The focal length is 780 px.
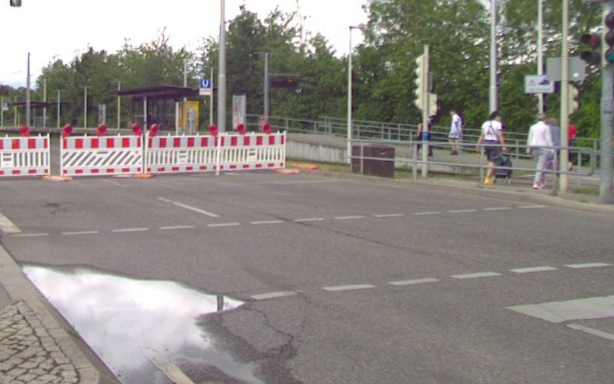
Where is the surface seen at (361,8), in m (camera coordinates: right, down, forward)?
(3.29, -11.05, 49.21)

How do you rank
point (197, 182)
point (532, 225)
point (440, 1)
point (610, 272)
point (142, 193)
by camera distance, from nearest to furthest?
point (610, 272)
point (532, 225)
point (142, 193)
point (197, 182)
point (440, 1)

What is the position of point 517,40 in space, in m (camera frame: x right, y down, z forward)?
(9.76, -7.14, 39.62)

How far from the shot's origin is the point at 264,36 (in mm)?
60873

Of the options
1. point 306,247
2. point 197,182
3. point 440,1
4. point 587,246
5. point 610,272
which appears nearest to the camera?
point 610,272

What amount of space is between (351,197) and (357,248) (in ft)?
21.0

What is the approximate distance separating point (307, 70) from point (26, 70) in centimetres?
2448

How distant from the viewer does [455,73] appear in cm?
4122

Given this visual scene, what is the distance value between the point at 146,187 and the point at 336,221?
6.91m

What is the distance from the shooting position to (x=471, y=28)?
138 ft

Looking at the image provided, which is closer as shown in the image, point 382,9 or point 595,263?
point 595,263

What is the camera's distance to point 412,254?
30.4 ft

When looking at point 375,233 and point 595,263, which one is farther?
point 375,233

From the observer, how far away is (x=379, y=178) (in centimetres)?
2014

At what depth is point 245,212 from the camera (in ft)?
43.0

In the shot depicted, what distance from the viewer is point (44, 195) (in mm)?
15447

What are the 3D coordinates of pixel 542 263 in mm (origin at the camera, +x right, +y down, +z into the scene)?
(2360, 685, 8902)

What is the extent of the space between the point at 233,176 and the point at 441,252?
12.6 m

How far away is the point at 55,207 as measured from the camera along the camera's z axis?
44.4 feet

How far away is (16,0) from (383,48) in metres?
29.8

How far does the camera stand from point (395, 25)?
55.4 meters

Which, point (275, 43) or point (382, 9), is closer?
point (382, 9)

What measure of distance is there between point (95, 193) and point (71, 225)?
514 cm
